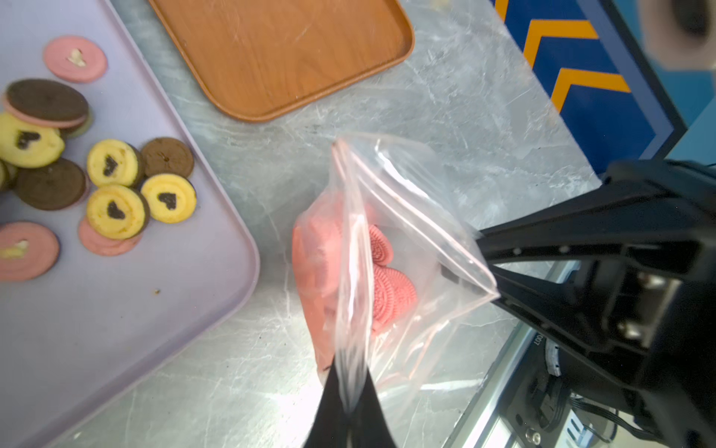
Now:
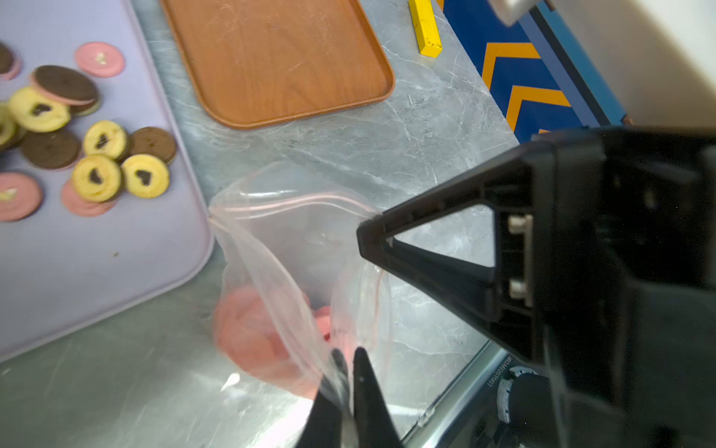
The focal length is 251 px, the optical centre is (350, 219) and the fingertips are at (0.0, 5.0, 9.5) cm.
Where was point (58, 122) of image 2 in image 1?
[53, 152]
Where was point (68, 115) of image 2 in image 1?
[61, 140]
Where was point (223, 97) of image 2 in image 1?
[230, 86]
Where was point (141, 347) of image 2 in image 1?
[207, 380]
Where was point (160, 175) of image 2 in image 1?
[185, 194]
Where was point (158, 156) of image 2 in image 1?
[177, 172]
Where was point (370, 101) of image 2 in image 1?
[391, 64]
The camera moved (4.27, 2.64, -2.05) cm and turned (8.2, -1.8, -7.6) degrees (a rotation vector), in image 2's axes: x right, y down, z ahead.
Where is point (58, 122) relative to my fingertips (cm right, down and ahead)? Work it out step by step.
Match in image 1: (53, 152)
Lens distortion: small, but non-square pixels can throw off triangulation
Depth ≈ 17.2 cm
Right of the camera ≈ -20.1 cm
Down from the camera ≈ -6.3 cm
Offset = (right, down, depth) - fingertips = (-20.1, -6.3, 17.2) - (0.0, 5.0, 9.5) = (-20.1, -11.3, 7.7) cm
Between the fingers? no
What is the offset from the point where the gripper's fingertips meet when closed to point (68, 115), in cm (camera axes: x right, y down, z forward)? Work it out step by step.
Match in image 1: (61, 140)
Lens distortion: small
Without the rotation = (61, 140) rotated by (-8.2, 1.8, 7.6) degrees = (100, 146)
Disparity in x = 100 - 68 = 32 px
Pixels from centre = 100 - 350 = -250 px
Depth = (focal length * move right - pixels from centre * move ahead) / disparity = (251 * 4.27 - (-250) * (-2.05)) / 32 = (1071.77 - 512.5) / 32 = 559.27 / 32 = 17.5 cm
Right of the camera ≈ -19.7 cm
Down from the camera ≈ -6.8 cm
Offset = (right, down, depth) - fingertips = (-19.7, -6.8, 17.5) - (0.0, 5.0, 9.5) = (-19.7, -11.8, 8.0) cm
Between the fingers? no
